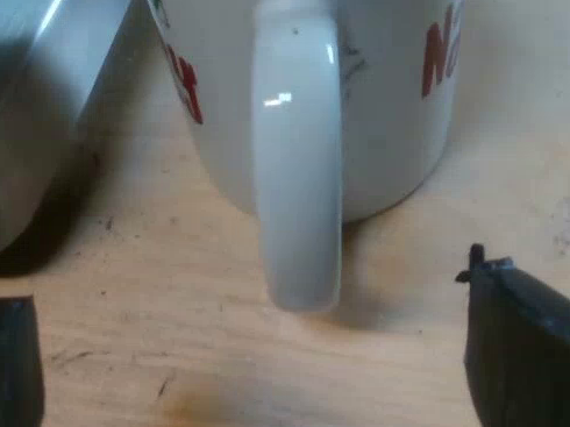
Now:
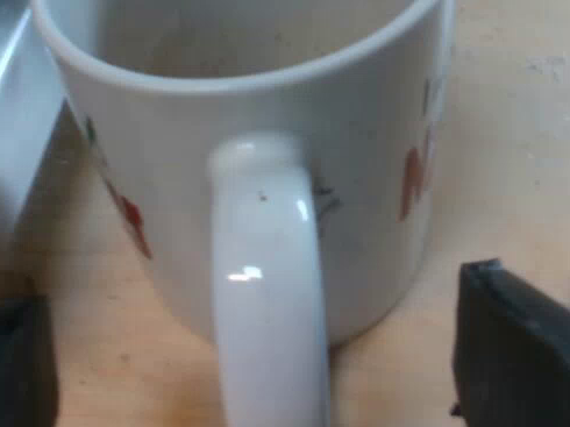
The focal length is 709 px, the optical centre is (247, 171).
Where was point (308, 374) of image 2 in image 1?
[324, 177]
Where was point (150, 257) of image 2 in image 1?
[201, 122]
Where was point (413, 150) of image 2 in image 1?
[434, 26]
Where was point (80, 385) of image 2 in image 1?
[134, 239]
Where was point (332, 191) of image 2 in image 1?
[359, 52]
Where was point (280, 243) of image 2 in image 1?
[307, 68]
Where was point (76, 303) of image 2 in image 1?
[132, 175]
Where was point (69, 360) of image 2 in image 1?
[125, 219]
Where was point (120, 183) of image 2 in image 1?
[178, 44]
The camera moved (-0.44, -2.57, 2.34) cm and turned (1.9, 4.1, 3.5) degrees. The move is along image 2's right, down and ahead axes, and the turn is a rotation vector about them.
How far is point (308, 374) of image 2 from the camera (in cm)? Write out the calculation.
Same point in image 1: (324, 177)
Lens distortion: small
Corrected for the turn = (324, 177) rotated by (-1.9, -4.1, -3.5) degrees = (274, 197)
Disparity in y = 197 - 374 = -177 px
Pixels from centre = 197 - 171 = 26 px
Depth = (focal length × move down - pixels from centre × move ahead) / disparity = (709 × (-2.57) - 26 × 2.34) / (-177) = (-1822.13 - 60.84) / (-177) = -1882.97 / (-177) = 10.6 cm
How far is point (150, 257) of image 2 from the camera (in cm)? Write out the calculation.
Same point in image 1: (201, 122)
Lens distortion: small
Corrected for the turn = (201, 122) rotated by (-1.9, -4.1, -3.5) degrees = (148, 150)
Disparity in y = 150 - 257 = -107 px
Pixels from centre = 150 - 171 = -21 px
Depth = (focal length × move down - pixels from centre × move ahead) / disparity = (709 × (-2.57) - (-21) × 2.34) / (-107) = (-1822.13 - (-49.14)) / (-107) = -1772.99 / (-107) = 16.6 cm
